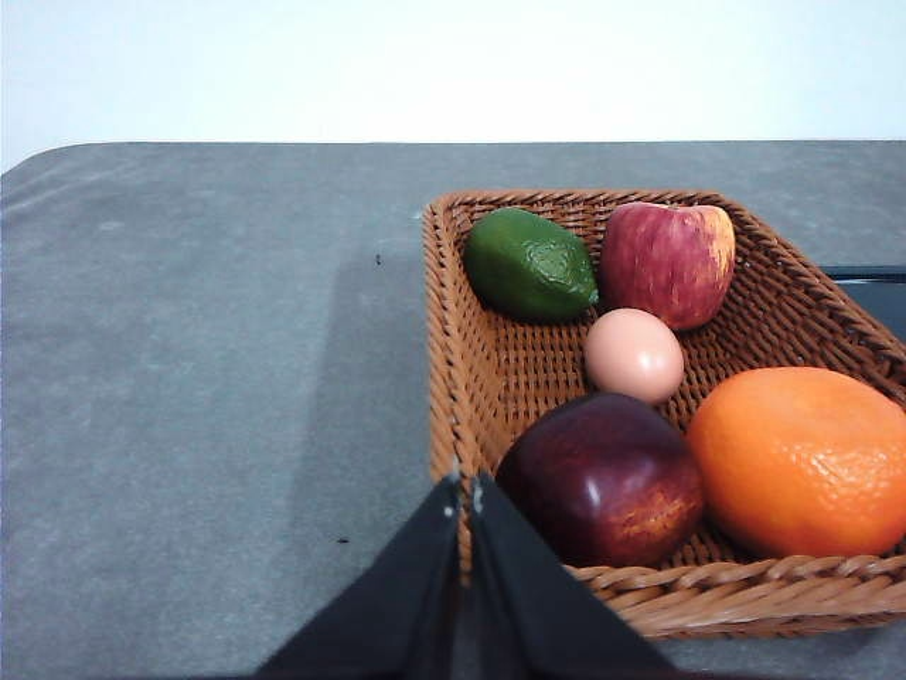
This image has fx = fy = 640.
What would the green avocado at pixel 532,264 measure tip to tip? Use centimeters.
8.2cm
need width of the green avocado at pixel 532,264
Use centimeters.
5.8cm
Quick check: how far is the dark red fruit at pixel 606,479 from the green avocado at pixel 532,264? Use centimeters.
17.0cm
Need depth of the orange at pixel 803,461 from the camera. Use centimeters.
20.5cm
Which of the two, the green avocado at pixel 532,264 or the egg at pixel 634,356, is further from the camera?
the green avocado
